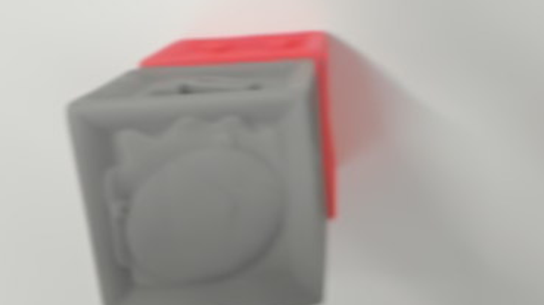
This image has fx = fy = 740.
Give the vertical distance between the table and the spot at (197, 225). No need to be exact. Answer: approx. 10 centimetres
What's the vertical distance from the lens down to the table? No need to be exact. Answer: approx. 27 centimetres
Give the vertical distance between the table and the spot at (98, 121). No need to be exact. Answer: approx. 11 centimetres
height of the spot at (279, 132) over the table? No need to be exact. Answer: approx. 10 centimetres
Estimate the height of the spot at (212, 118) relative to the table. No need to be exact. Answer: approx. 10 centimetres
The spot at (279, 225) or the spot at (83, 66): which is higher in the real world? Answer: the spot at (279, 225)
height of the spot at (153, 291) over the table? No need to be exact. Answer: approx. 10 centimetres
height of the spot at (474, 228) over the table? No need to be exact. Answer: approx. 0 centimetres
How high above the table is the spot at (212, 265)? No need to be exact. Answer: approx. 10 centimetres
